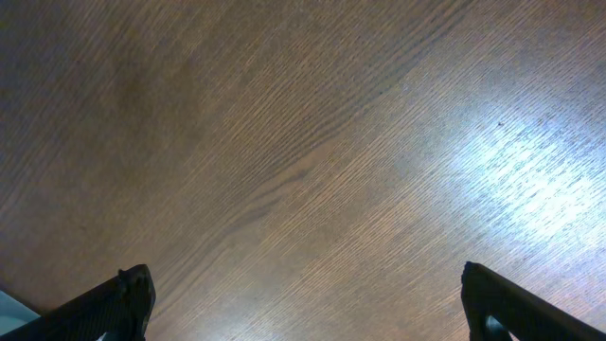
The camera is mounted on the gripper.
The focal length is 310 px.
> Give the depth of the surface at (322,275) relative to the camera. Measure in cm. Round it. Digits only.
29
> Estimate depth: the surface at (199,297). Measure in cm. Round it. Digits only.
30
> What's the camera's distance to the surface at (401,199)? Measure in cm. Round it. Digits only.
26
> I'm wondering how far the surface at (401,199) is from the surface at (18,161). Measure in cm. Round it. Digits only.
35
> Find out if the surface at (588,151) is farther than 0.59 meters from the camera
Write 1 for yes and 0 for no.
0
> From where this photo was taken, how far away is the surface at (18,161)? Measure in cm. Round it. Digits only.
28
